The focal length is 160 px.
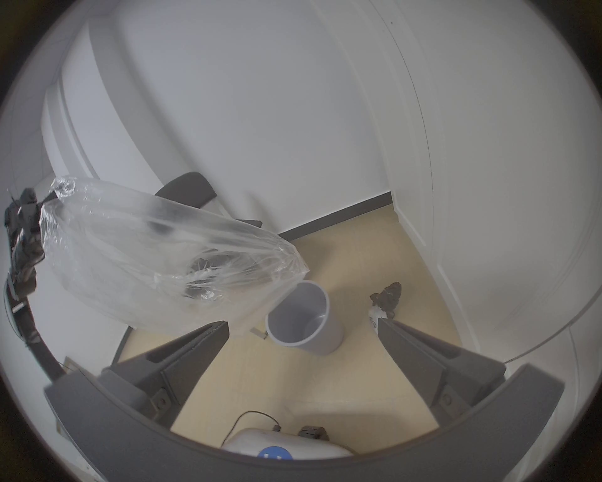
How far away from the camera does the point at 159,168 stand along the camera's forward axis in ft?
2.276

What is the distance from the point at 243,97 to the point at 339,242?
3.259 ft

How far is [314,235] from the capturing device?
115.9cm

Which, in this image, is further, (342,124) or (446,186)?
(342,124)

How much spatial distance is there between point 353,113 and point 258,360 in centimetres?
130.4

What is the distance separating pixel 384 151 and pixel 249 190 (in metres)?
0.817

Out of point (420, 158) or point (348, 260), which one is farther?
point (348, 260)

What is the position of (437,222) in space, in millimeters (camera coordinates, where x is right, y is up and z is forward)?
(379, 54, 367)

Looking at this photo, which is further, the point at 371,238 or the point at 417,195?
the point at 371,238

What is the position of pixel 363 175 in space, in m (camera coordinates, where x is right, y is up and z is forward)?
(0.376, 0.397, 0.902)

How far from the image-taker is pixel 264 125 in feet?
2.495

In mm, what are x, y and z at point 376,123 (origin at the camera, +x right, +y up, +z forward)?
(294, 456, 511)

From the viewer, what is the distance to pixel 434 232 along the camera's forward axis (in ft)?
1.347

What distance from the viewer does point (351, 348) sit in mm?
521

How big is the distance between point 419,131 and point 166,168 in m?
1.174

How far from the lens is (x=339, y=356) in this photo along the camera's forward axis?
0.519 metres

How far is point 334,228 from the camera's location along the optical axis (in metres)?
1.106

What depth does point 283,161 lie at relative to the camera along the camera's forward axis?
0.889 m

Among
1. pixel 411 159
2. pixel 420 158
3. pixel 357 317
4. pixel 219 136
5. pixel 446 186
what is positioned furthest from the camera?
pixel 219 136

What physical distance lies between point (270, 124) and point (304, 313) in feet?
3.143

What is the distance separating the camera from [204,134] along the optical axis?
782mm

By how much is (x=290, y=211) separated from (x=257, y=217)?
0.244m

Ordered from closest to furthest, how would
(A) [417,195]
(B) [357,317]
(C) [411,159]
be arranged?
(C) [411,159]
(A) [417,195]
(B) [357,317]
